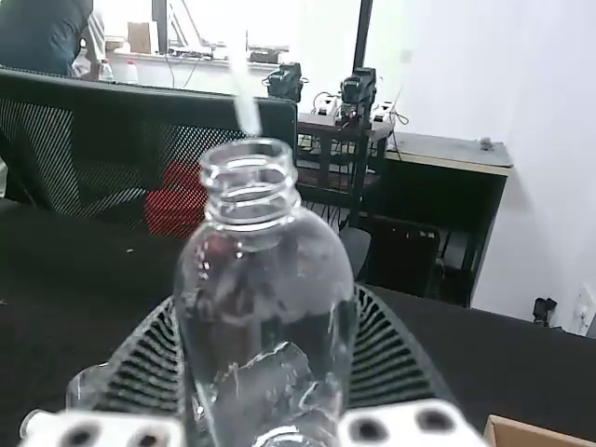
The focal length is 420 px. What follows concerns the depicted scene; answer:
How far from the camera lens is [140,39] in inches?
107.16

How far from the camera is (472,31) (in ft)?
6.373

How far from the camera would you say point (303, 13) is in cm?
227.0

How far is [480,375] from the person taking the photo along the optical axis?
13.31 inches

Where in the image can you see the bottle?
(265,308)

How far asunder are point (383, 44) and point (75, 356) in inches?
85.31

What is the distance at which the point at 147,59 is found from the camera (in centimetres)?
275.3

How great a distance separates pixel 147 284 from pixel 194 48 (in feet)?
8.400

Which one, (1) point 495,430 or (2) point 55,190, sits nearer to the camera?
(1) point 495,430

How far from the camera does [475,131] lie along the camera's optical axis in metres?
2.047

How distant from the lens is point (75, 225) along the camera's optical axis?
0.562m

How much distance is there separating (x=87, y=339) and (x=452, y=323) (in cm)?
32.7

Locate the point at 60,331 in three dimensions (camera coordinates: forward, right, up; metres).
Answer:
(0.359, -0.197, -0.094)

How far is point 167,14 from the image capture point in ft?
8.726

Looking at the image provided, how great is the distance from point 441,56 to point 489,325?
1.929 meters

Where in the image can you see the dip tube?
(244, 98)

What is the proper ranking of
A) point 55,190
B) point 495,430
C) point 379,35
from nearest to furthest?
point 495,430, point 55,190, point 379,35

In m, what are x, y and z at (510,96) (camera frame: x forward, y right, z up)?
(1.921, 0.986, 0.560)

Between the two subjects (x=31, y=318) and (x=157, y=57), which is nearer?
(x=31, y=318)
